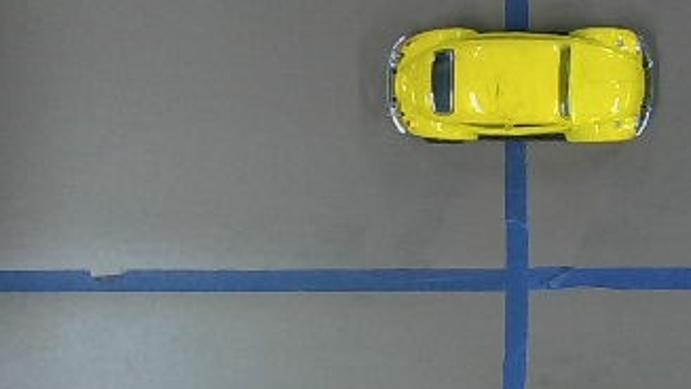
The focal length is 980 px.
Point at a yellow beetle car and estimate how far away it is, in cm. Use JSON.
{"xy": [459, 81], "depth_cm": 40.1}
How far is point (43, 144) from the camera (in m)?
0.43
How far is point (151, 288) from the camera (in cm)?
44.3
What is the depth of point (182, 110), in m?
0.43
